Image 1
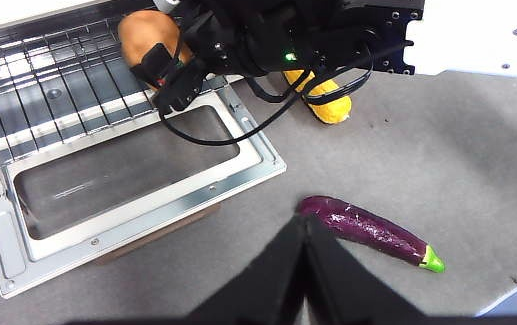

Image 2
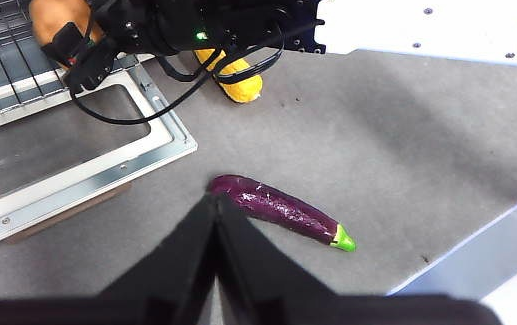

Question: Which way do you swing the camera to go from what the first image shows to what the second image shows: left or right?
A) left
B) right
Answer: B)

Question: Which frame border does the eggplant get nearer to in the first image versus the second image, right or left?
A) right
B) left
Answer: A)

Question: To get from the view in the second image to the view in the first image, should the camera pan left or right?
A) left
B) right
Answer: A)

